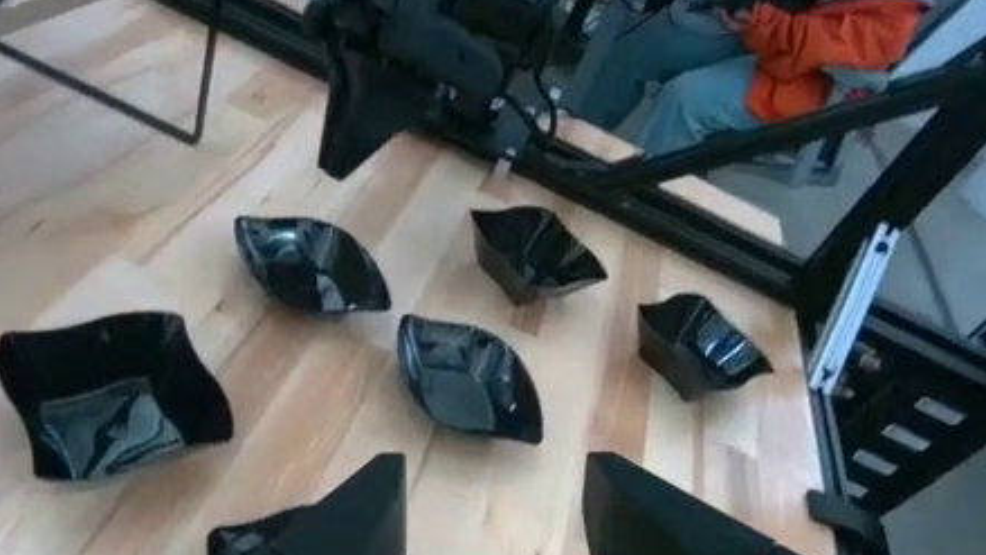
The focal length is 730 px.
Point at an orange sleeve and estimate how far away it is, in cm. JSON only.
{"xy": [856, 32], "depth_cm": 180.4}
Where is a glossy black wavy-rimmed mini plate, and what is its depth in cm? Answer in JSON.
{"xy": [311, 266], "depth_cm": 45.3}
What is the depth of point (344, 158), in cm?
44.6
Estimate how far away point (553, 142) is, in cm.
71.7
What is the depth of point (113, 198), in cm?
46.8
